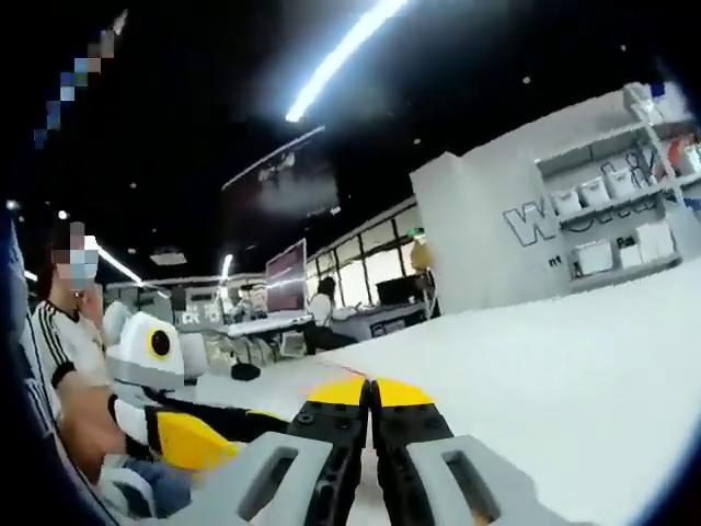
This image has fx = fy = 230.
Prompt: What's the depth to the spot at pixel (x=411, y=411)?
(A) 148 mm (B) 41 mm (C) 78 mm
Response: (C)

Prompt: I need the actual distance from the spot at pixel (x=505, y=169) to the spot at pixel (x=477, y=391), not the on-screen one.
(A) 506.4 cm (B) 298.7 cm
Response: (B)

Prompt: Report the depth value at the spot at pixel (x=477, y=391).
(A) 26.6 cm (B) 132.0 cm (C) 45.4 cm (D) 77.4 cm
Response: (A)

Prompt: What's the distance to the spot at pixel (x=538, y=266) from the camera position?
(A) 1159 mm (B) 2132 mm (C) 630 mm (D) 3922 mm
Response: (B)

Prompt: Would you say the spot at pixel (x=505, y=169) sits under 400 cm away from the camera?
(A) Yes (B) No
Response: (A)

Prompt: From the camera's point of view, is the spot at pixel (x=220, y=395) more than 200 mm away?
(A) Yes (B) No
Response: (A)

